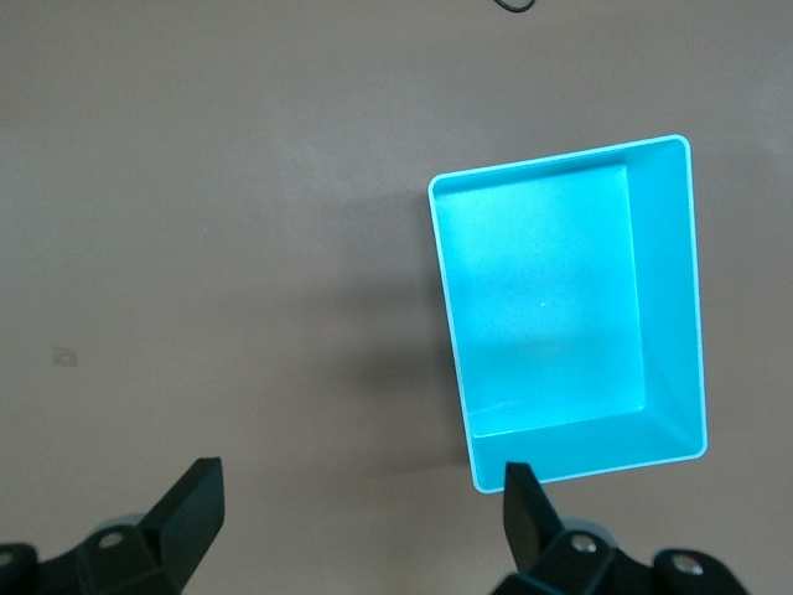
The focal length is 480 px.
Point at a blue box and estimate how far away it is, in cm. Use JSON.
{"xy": [568, 251], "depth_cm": 54.5}
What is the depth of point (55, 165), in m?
0.523
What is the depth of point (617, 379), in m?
0.571
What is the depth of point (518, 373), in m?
0.569
